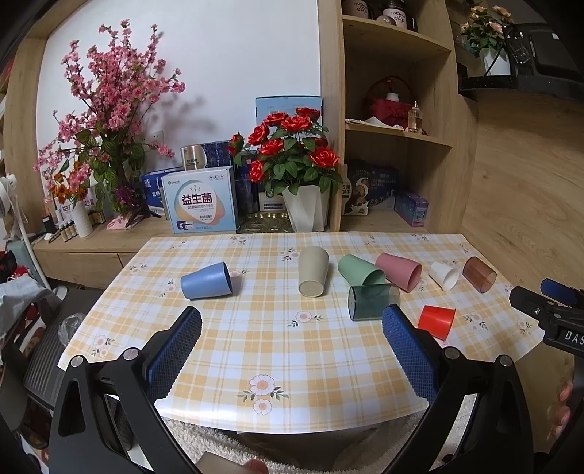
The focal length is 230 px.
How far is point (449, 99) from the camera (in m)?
0.523
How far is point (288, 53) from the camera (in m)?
0.734
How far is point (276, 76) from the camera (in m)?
0.791
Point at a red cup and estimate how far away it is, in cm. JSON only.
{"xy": [437, 321], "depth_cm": 32.9}
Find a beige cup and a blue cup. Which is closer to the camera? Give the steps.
Beige cup: at (313, 262), depth ~ 48.8 cm
Blue cup: at (211, 282), depth ~ 44.2 cm
Comparison: 44.2 < 48.8
Closer: blue cup
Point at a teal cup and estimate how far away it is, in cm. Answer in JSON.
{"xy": [360, 272], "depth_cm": 45.1}
